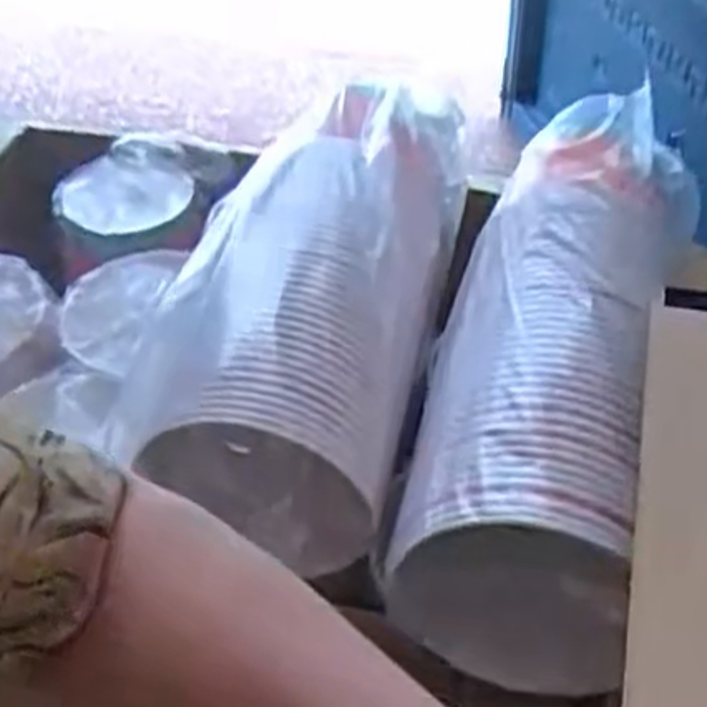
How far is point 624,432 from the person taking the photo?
2.146ft

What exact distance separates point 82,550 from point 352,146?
0.58 m

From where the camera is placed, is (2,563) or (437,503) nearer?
(2,563)

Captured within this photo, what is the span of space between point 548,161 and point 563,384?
272 mm

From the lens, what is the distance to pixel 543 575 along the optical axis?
2.209 ft

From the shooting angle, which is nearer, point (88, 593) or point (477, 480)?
point (88, 593)

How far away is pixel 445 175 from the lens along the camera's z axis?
94.4 centimetres

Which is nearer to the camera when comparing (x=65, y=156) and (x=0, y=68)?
(x=65, y=156)

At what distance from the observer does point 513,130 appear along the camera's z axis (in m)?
2.10

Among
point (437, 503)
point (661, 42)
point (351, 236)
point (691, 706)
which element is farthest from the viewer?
point (661, 42)

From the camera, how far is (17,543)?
0.997ft

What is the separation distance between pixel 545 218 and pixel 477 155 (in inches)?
52.17

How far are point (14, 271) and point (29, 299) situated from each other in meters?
0.04

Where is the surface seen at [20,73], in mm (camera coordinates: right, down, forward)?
(-651, -547, 2089)

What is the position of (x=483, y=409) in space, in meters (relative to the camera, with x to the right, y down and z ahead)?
(0.081, 0.035, 0.685)

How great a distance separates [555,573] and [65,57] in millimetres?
1789

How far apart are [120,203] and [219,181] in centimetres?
10.4

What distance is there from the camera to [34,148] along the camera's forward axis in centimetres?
115.9

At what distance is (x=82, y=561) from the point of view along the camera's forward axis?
32.5 centimetres

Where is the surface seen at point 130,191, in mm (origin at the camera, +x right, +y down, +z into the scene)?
(-225, -163, 1084)

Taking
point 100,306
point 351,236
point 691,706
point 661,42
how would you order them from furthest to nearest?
point 661,42 > point 100,306 > point 351,236 > point 691,706

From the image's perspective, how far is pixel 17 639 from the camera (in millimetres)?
323

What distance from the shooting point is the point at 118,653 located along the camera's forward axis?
315mm
